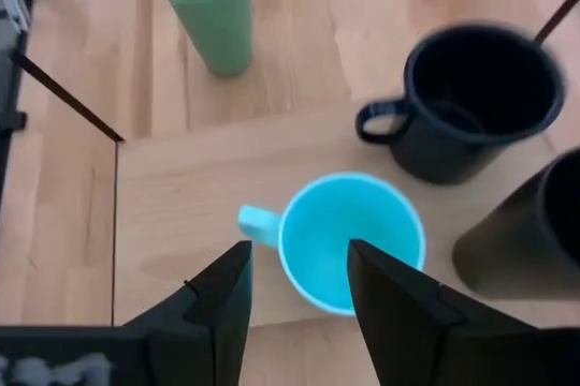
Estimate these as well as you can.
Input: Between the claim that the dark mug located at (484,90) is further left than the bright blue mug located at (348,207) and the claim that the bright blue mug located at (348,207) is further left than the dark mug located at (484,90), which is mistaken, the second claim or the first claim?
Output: the first claim
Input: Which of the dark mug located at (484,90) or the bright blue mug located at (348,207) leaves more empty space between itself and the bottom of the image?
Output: the dark mug
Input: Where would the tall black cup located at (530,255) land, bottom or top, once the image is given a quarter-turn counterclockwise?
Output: top
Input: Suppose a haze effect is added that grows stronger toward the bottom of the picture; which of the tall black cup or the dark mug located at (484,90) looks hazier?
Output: the tall black cup
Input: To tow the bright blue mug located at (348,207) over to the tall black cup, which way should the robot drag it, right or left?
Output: right
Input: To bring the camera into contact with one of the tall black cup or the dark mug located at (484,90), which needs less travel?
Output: the tall black cup
